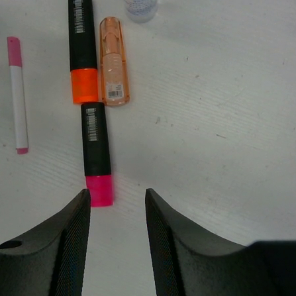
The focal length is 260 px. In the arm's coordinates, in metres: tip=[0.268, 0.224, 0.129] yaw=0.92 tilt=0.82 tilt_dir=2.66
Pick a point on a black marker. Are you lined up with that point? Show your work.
Black marker: pixel (93, 136)
Going straight down, the gripper lands at: (140, 166)
Gap right in the image ~ -0.045 m
Gap up in the image ~ 0.031 m
Image right, in the arm's axes = (cos(yaw), sin(yaw)) = (cos(0.92), sin(0.92)) = (0.606, 0.796)
Image up, in the arm's axes = (-sin(yaw), cos(yaw)) = (-0.796, 0.606)
Move = gap right * image right + gap up * image up = -0.045 * (0.606, 0.796) + 0.031 * (-0.796, 0.606) = (-0.052, -0.017) m
New position = tip + move = (0.268, 0.224) + (-0.052, -0.017) = (0.216, 0.207) m
Length of the move = sqrt((-0.052)**2 + (-0.017)**2) = 0.055 m
Lined up (within 0.02 m)? 0.055 >= 0.02, so no
